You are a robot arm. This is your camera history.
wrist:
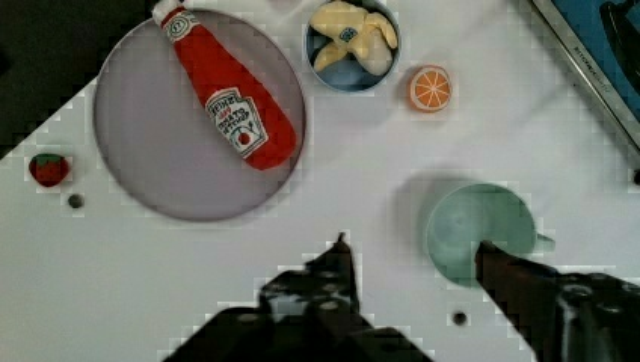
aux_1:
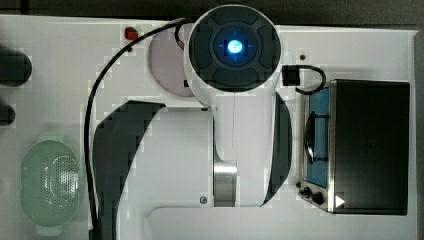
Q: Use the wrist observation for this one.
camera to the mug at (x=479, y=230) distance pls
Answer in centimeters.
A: 57.1 cm.
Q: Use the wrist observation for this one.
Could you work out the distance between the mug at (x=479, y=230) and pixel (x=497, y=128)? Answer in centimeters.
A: 12.8 cm.
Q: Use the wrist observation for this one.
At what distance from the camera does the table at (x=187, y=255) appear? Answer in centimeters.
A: 57.7 cm.
